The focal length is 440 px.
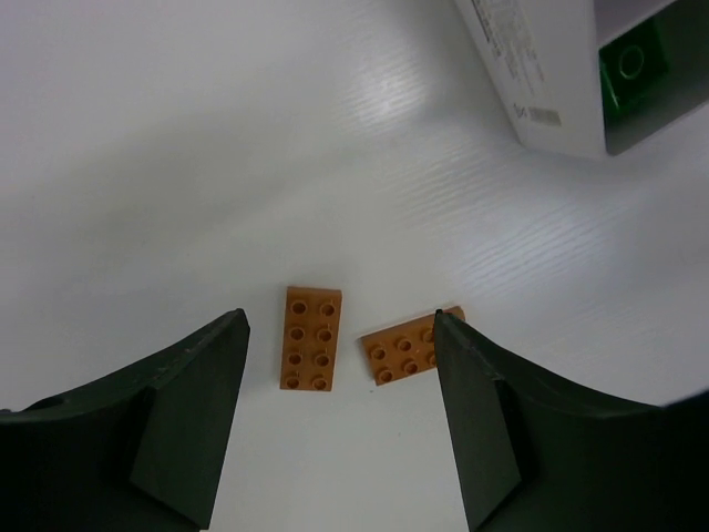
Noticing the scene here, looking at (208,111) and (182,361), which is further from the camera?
(208,111)

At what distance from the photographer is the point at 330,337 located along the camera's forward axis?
0.827 feet

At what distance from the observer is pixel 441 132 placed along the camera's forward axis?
9.19 inches

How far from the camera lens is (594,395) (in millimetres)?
77

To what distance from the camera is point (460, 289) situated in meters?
0.262

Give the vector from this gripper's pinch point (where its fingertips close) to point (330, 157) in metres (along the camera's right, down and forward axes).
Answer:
(-0.008, -0.076, 0.082)

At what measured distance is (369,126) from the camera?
0.750 ft

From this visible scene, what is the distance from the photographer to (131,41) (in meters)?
0.206

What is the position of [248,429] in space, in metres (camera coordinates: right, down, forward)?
(-0.070, 0.104, 0.276)

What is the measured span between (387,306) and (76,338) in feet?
0.591

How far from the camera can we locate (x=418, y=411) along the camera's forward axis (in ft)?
0.936

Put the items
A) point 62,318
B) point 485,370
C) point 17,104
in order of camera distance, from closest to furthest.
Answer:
point 485,370 → point 17,104 → point 62,318

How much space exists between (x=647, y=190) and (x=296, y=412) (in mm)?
253

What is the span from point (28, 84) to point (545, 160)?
10.56 inches

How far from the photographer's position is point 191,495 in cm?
10.1

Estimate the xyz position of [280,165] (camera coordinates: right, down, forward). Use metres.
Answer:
(-0.041, -0.053, 0.230)

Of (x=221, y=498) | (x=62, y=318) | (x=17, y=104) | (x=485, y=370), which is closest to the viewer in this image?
(x=485, y=370)

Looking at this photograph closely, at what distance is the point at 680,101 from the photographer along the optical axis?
7.14 inches

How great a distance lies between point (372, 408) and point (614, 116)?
0.211 m

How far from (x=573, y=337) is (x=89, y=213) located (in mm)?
296

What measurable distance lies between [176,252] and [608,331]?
0.272m

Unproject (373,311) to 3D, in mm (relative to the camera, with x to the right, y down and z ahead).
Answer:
(9, 27, 261)

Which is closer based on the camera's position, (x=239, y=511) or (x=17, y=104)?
(x=17, y=104)

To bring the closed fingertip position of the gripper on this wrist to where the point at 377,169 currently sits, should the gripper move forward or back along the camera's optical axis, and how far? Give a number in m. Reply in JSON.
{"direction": "forward", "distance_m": 0.087}

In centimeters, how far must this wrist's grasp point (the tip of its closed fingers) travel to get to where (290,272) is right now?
10.5

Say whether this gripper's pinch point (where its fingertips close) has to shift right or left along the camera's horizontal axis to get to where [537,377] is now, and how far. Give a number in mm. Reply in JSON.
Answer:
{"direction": "right", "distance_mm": 43}

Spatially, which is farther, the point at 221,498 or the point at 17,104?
the point at 221,498
